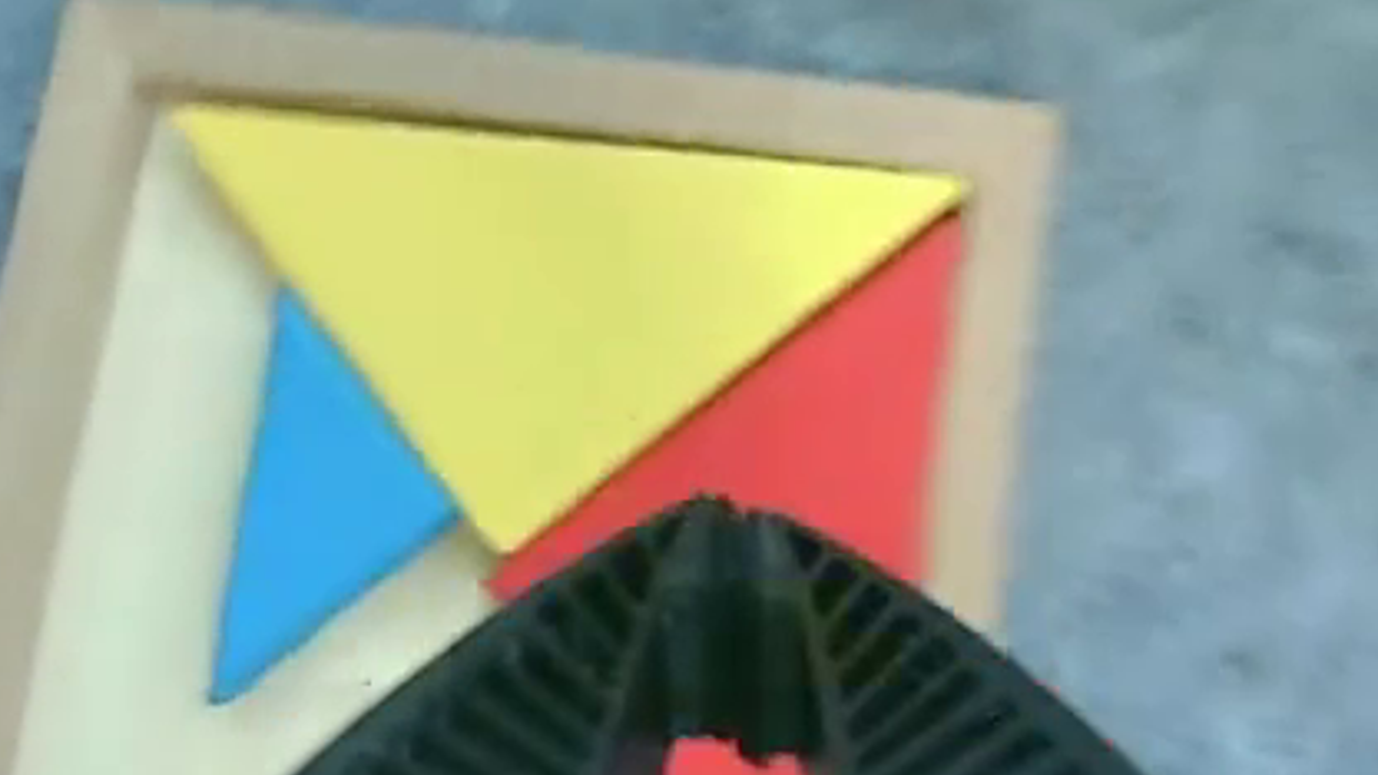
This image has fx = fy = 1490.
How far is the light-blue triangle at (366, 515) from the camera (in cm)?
17.0
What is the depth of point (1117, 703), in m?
0.179
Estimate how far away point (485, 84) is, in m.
0.181
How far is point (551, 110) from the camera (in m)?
0.181
